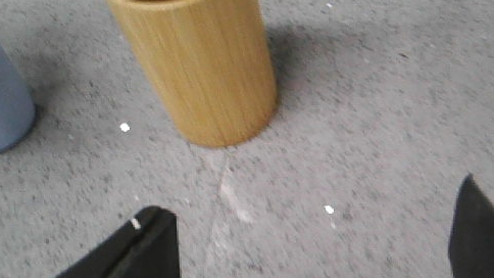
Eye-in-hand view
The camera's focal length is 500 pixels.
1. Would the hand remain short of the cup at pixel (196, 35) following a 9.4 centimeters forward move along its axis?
yes
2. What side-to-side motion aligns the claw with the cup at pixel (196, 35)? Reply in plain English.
The left/right displacement of the cup at pixel (196, 35) relative to the tool tip is 5.8 centimeters to the left.
